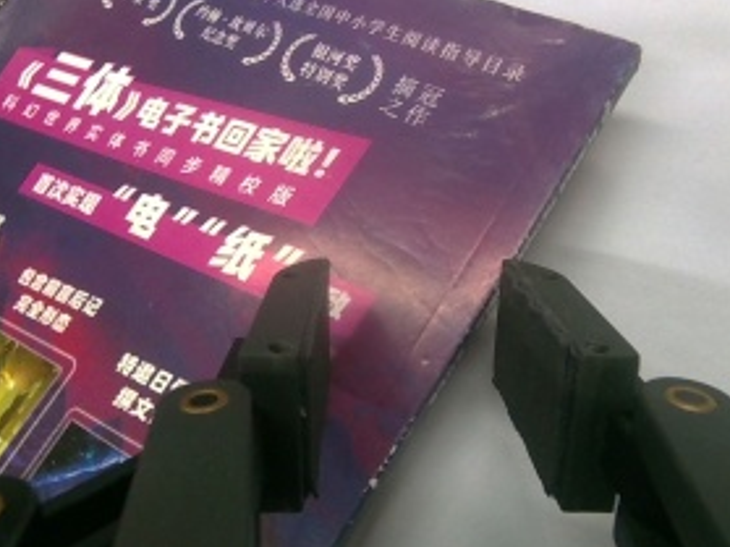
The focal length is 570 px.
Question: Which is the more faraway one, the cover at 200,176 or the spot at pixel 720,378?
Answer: the cover at 200,176

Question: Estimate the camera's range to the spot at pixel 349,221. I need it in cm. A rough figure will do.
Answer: roughly 12 cm

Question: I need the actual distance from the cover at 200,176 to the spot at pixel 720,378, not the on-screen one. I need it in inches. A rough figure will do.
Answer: roughly 5 in

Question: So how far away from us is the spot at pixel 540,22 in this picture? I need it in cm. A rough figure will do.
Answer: roughly 12 cm

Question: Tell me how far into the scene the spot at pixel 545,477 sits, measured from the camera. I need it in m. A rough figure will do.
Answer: roughly 0.08 m

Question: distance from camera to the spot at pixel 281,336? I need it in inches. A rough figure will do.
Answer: roughly 3 in

